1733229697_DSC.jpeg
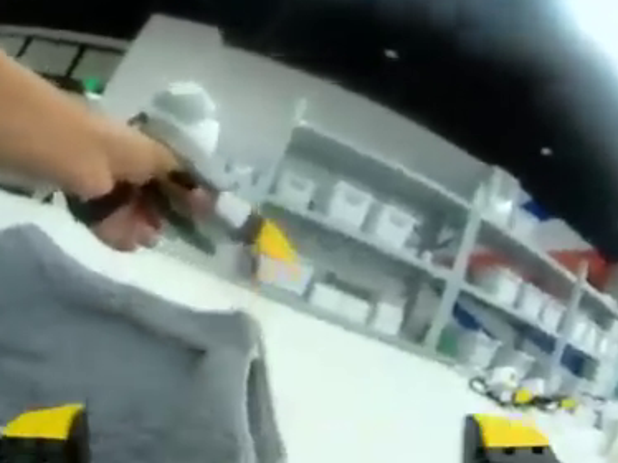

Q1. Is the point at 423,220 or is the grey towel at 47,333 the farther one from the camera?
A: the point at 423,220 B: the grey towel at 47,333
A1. A

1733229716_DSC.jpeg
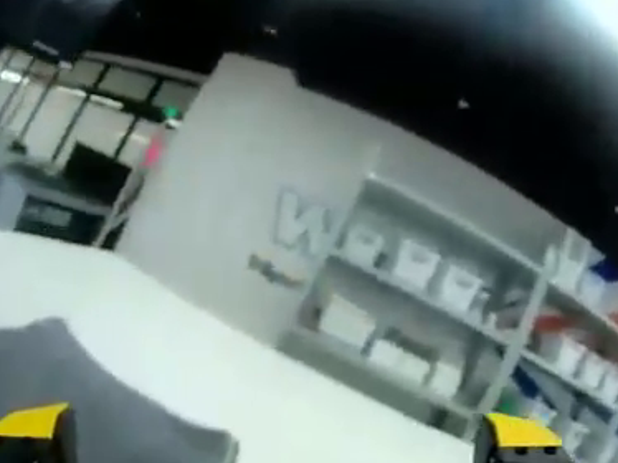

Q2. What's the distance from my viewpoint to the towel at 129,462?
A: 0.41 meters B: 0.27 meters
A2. B

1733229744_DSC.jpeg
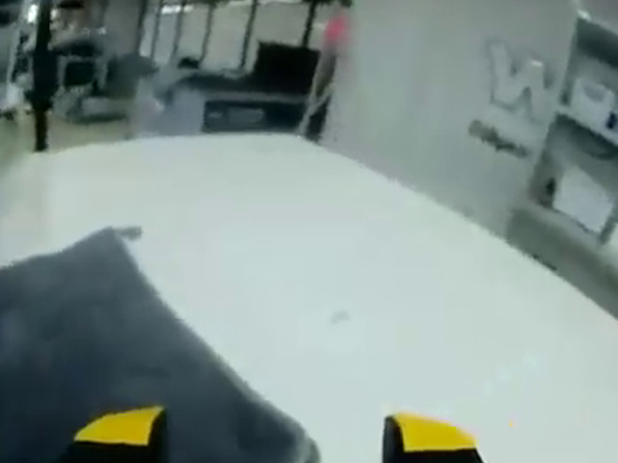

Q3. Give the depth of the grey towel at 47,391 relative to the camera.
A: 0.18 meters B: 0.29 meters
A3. A

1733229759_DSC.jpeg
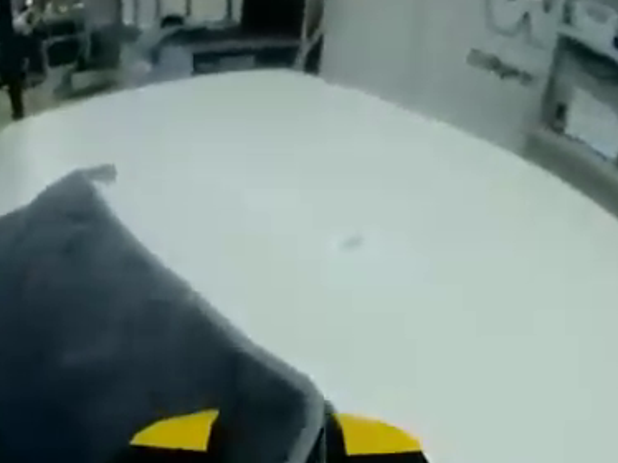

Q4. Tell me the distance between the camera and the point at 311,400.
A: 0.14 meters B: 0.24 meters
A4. A

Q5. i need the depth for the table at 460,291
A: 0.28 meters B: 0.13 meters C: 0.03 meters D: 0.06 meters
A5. A

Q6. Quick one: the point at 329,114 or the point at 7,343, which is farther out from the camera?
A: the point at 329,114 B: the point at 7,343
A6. A

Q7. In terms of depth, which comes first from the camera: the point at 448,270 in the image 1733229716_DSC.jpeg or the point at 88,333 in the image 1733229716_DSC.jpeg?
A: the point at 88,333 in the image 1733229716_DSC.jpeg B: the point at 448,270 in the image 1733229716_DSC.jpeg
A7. A

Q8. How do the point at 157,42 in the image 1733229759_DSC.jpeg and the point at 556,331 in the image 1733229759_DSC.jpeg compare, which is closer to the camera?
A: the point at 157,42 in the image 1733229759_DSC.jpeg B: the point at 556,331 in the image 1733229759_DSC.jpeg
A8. B

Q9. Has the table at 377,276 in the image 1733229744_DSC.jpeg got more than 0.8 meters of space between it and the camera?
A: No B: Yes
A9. A

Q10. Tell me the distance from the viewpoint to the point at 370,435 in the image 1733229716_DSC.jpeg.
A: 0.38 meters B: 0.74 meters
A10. B

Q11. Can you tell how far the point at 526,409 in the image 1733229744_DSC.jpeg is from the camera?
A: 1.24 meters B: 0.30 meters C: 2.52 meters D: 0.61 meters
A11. B

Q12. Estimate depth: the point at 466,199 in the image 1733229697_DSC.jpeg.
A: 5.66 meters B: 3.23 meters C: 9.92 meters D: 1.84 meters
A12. B

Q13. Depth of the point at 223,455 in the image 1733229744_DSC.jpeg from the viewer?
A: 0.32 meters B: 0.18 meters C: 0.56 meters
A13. B

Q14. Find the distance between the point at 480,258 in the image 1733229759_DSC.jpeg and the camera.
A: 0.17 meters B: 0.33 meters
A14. B

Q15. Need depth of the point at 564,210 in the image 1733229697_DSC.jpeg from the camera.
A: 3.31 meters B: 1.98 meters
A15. A

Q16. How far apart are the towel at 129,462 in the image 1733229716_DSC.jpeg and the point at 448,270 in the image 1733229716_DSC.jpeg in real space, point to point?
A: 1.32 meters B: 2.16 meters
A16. B

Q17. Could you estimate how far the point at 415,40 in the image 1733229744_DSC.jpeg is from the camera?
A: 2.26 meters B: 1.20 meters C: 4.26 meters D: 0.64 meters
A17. A

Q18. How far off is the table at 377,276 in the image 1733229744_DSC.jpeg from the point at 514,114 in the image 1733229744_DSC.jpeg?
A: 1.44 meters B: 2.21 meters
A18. B

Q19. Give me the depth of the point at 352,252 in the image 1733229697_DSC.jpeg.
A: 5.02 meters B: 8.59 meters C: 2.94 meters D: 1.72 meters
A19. C

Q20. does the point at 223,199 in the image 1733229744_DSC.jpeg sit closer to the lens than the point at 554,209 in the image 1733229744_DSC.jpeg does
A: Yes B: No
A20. A

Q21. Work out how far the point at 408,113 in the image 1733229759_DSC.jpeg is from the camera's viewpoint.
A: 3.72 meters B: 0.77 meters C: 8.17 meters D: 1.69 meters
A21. B

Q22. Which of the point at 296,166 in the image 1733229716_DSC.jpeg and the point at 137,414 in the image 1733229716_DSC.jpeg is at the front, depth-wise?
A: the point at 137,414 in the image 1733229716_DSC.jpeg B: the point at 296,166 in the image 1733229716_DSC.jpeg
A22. A

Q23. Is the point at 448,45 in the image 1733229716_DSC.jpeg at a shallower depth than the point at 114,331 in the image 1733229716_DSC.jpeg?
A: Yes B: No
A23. B

